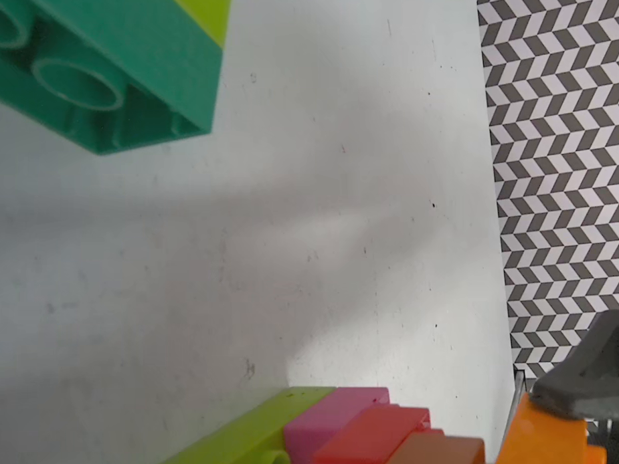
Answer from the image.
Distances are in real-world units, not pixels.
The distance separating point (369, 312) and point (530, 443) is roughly fourteen centimetres.
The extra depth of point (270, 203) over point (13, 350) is seven centimetres.
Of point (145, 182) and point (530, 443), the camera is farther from point (145, 182).
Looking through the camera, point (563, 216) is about fifty-eight centimetres away.
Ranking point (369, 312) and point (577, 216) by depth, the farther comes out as point (577, 216).
